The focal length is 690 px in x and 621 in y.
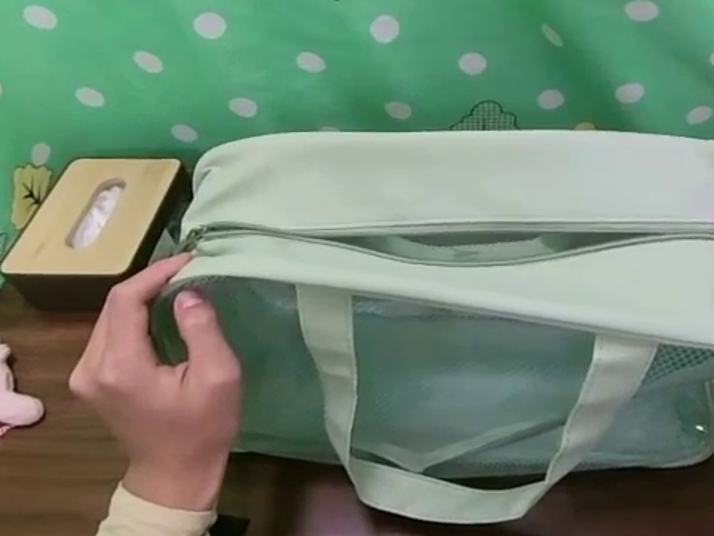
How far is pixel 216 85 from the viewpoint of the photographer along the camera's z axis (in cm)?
66.9

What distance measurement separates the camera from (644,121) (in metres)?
0.629

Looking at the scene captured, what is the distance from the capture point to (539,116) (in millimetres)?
677

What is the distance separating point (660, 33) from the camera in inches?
20.70

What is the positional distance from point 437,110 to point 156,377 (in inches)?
16.59

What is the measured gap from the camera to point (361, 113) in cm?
67.9

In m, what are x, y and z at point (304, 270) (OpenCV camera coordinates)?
(-0.025, 0.001, 0.357)

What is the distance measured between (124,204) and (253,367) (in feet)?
0.831

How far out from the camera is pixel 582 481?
502mm

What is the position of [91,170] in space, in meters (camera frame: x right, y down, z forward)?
(-0.257, -0.108, 0.706)

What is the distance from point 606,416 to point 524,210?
0.401 ft

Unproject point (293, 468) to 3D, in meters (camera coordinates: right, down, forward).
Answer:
(-0.044, 0.161, 0.548)

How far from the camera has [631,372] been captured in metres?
0.319

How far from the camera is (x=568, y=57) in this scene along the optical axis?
58.6cm

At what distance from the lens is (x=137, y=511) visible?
0.382 meters
